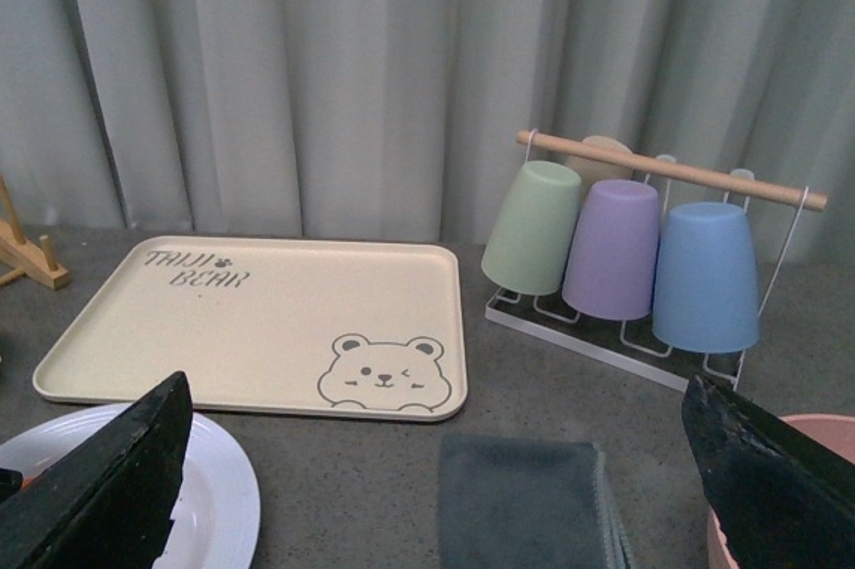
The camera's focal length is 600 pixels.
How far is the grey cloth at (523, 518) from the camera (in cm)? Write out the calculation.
Real size: about 12.0 cm
Edges: (440, 518), (619, 518)
Apparent size = 619 - 440 = 179 px
Distance from the camera = focal length * real size / apparent size = 600 * 12.0 / 179 = 40.2 cm
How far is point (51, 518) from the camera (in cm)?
6.8
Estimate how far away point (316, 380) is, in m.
0.53
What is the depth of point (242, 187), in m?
0.72
